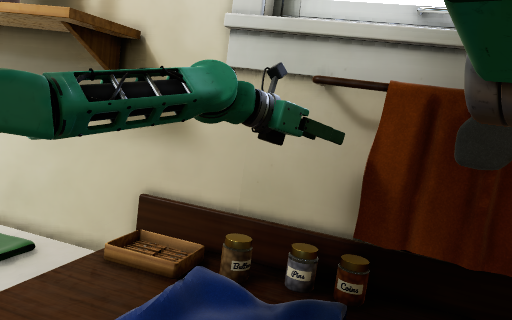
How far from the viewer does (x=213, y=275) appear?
789mm

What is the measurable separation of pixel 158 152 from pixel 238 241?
0.34 metres

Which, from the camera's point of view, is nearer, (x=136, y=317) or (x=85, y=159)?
(x=136, y=317)

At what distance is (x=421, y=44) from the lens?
85.7cm

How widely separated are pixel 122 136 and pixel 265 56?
0.41 meters

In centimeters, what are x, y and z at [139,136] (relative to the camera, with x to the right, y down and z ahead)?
(-28.4, -5.7, 109.4)

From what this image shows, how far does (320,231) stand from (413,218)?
0.711ft

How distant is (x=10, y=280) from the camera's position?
35.78 inches

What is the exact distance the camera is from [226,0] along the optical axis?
99.3 cm

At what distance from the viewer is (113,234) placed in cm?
114.3

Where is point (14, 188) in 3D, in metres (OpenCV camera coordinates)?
(-0.665, 0.078, 1.236)

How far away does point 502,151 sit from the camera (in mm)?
664

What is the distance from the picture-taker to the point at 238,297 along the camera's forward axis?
30.05 inches

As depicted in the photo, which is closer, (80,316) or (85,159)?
(80,316)

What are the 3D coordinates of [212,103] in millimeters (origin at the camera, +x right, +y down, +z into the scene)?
(-64, -83, 662)

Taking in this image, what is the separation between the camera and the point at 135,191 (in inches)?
43.74

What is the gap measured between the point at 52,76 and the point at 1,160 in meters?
0.87

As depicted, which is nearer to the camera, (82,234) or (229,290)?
(229,290)

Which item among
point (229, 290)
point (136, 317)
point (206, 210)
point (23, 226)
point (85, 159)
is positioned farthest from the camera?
point (23, 226)

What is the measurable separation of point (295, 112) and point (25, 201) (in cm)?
88.0

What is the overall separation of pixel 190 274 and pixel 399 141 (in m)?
0.44

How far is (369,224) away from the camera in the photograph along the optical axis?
2.752 feet

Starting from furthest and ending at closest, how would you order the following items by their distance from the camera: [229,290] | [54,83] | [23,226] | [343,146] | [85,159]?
[23,226], [85,159], [343,146], [229,290], [54,83]
